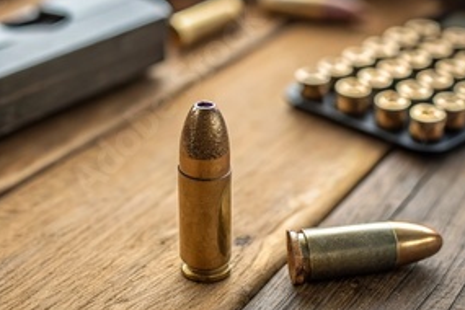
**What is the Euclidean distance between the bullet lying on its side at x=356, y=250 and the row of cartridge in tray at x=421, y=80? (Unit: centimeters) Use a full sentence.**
The Euclidean distance from the bullet lying on its side at x=356, y=250 to the row of cartridge in tray at x=421, y=80 measures 7.3 centimetres.

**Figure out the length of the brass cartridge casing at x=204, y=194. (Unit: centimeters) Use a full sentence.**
Measured along its longest side, the brass cartridge casing at x=204, y=194 is about 3.0 centimetres.

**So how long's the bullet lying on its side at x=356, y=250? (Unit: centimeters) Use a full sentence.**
The maximum extent of the bullet lying on its side at x=356, y=250 is roughly 2.6 centimetres.

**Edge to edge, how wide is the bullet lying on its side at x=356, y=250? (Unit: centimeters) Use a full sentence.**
The bullet lying on its side at x=356, y=250 measures 0.8 centimetres across.

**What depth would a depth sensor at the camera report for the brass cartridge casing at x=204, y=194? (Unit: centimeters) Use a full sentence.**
The brass cartridge casing at x=204, y=194 appears at a camera distance of 23.1 centimetres.

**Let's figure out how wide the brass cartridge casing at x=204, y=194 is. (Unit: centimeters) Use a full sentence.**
The width across the brass cartridge casing at x=204, y=194 works out to 0.8 centimetres.

